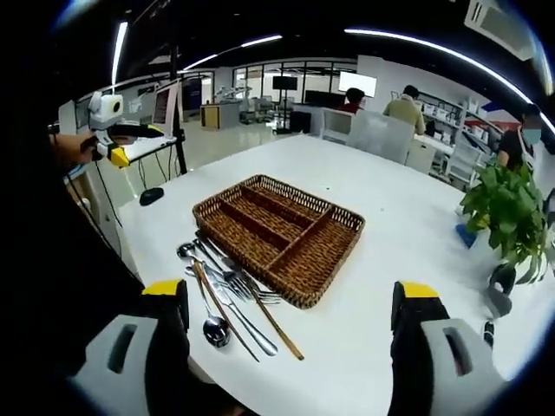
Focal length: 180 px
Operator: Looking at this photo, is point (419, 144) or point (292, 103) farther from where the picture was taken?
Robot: Point (292, 103)
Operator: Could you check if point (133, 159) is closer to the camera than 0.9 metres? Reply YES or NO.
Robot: YES
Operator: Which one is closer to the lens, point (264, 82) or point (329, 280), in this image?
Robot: Point (329, 280)
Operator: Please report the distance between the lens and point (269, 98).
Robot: 5.65 metres
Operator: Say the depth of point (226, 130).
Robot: 4.88 metres
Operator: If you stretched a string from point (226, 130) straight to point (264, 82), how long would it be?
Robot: 2.51 metres
